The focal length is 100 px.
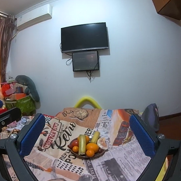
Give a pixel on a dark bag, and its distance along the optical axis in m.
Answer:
[152,117], 1.298 m

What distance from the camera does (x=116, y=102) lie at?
1.583 meters

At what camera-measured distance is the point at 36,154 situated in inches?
15.33

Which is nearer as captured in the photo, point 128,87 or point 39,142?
point 39,142

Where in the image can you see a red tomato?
[75,143]

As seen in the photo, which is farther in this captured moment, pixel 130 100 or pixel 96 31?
pixel 130 100

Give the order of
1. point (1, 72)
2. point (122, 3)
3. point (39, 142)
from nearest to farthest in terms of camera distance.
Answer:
point (39, 142)
point (122, 3)
point (1, 72)

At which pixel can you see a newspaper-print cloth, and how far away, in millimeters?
(116, 165), 351 millimeters

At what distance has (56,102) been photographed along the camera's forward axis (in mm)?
1697

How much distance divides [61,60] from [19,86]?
2.846 feet

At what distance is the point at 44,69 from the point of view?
1609mm

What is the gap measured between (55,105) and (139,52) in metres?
1.682

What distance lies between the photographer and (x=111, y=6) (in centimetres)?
126.3

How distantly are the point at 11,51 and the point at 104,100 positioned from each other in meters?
2.238

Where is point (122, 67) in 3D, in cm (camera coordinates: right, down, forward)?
(50.2, -34.1, 147.0)

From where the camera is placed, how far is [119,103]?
5.185 feet

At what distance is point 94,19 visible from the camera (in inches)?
53.45

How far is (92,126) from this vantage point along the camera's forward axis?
2.320 feet

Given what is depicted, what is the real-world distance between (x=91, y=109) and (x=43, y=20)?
182.6 centimetres

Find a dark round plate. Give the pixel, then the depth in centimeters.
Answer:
(101, 154), 41.9 centimeters

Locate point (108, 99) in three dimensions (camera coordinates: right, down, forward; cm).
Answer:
(28.7, 15.0, 159.0)
